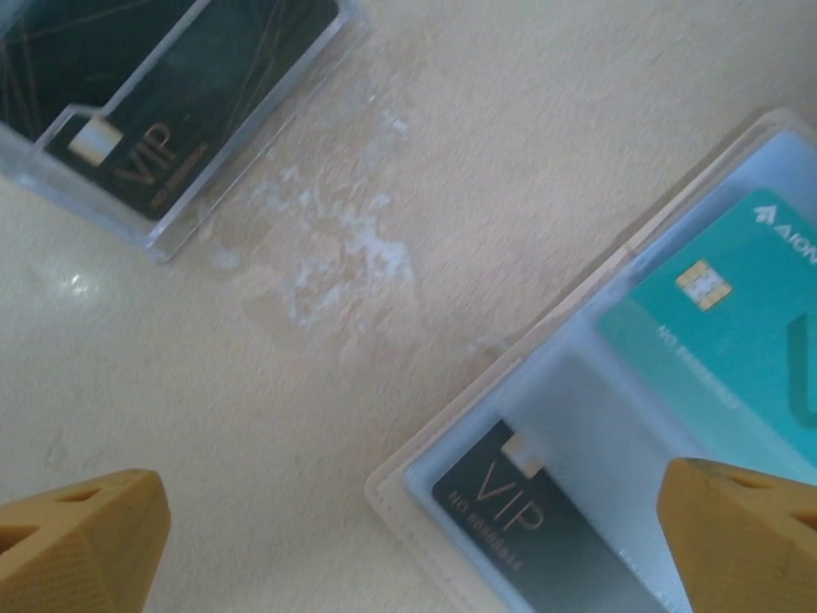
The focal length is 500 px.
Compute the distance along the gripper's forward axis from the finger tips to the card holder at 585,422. 4.0 cm forward.
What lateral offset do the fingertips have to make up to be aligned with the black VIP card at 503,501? Roughly 2.7 cm right.
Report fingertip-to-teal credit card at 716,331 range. About 9.1 cm straight-line.
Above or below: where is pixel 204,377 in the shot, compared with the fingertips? In the shot, pixel 204,377 is above the fingertips.
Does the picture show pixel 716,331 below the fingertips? No.
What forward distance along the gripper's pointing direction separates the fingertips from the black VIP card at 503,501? It's 3.0 cm.
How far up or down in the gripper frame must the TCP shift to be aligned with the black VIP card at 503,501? Nudge it 3.7 cm down.
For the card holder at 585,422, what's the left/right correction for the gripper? Probably 4.9 cm right.
